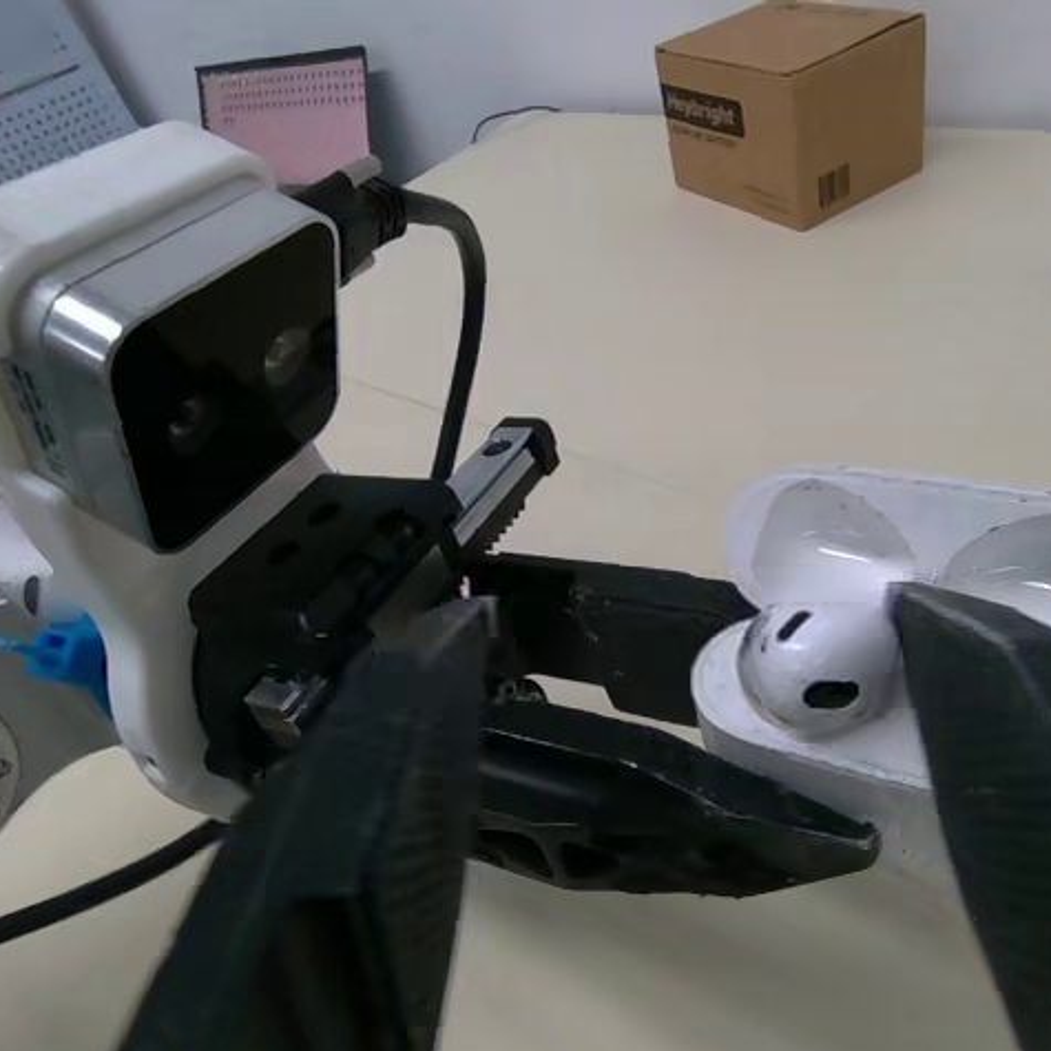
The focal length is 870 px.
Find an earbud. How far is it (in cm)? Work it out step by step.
Location: (819, 664)
Edge pixels: (816, 604), (819, 734)
Span in the image = sqrt((819 - 816)**2 + (734 - 604)**2) = 130 px
Actual span ~ 1.6 cm
Depth = focal length * actual span / span in the image = 870 * 1.6 / 130 = 10.7 cm
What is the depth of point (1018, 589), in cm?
10.8
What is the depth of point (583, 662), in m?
0.166
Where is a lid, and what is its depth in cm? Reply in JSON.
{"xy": [779, 38], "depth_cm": 51.8}
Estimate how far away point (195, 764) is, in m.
0.152
